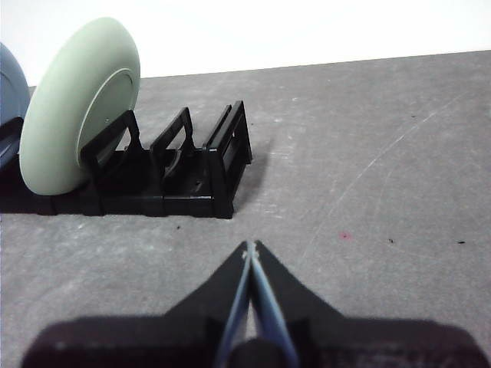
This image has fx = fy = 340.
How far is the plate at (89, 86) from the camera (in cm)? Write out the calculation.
Actual size: about 17.6 cm
Opposite edges: (26, 185), (127, 31)
Size in the image = sqrt((127 - 26)^2 + (185 - 31)^2) = 184 px
Distance = focal length * actual size / size in the image = 340 * 17.6 / 184 = 32.5 cm
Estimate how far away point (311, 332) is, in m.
0.056
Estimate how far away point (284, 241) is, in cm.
30.6
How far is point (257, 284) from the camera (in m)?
0.107
